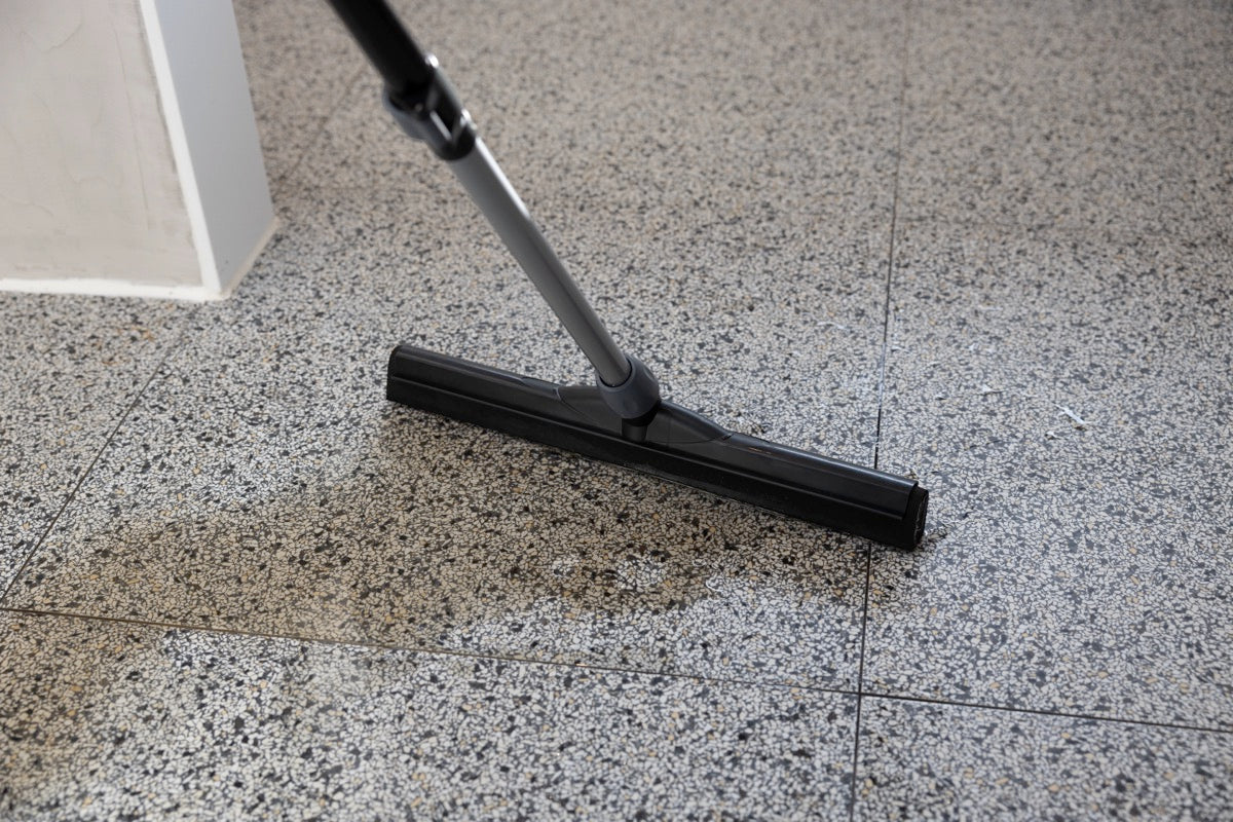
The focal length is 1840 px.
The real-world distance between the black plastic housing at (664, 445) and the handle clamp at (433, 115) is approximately 1.3 feet.
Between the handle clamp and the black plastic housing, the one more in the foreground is the handle clamp.
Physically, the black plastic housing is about 1.5 feet in length.
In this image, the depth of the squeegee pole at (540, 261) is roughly 4.5 feet.
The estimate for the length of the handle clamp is 0.2 feet.
